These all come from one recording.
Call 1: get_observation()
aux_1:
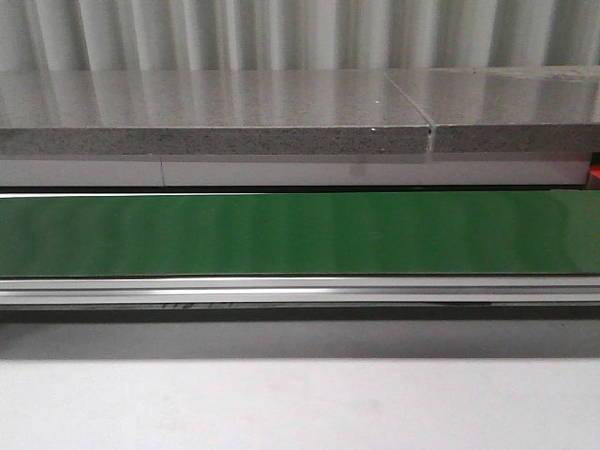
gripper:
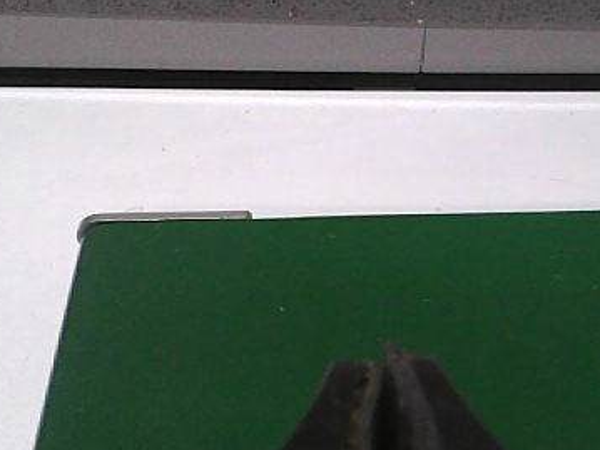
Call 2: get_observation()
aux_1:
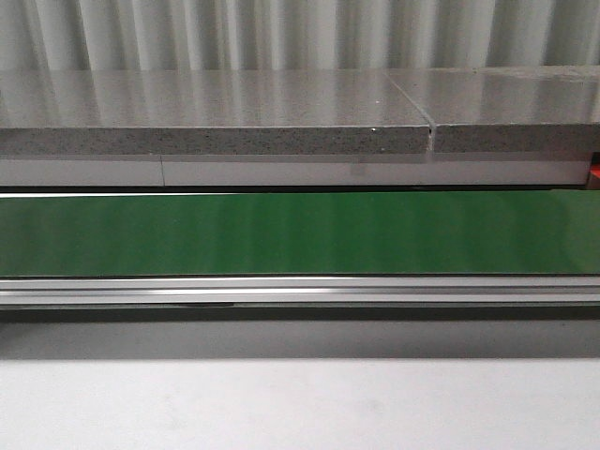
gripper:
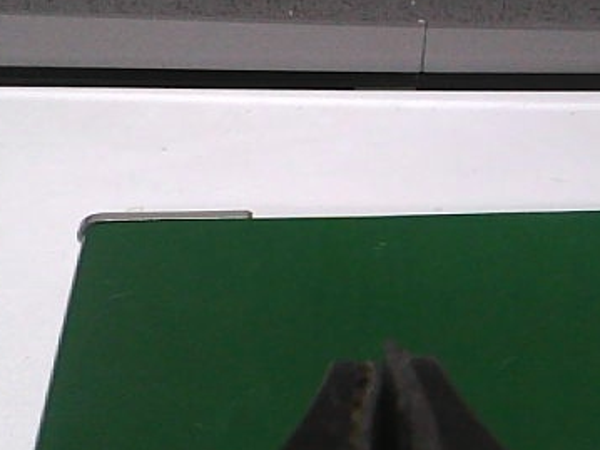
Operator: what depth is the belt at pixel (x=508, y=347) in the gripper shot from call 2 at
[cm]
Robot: 34.1
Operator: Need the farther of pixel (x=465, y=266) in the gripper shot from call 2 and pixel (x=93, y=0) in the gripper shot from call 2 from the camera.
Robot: pixel (x=93, y=0) in the gripper shot from call 2
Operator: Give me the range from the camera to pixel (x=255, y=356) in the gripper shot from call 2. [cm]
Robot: 34.3
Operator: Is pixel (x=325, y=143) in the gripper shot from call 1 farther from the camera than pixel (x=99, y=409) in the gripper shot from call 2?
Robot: yes
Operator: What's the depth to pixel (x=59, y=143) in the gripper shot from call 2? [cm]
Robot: 54.0
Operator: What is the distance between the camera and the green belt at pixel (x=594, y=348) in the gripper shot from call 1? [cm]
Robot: 33.9
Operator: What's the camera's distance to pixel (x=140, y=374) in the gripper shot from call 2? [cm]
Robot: 33.9
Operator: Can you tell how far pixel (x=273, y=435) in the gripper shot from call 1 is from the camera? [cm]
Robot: 31.8
